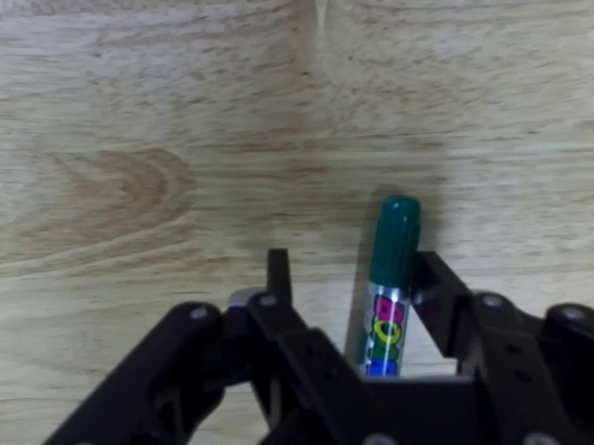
Does the pen lie beyond 7 cm of the camera? Return a boolean. Don't guess: give "NOT_FOUND" if it isn't shown. true
Estimate the camera's range to the spot at (364,232). Use cm. approx. 18 cm
Can you tell if the spot at (314,285) is more than 14 cm away from the camera? Return a boolean. true
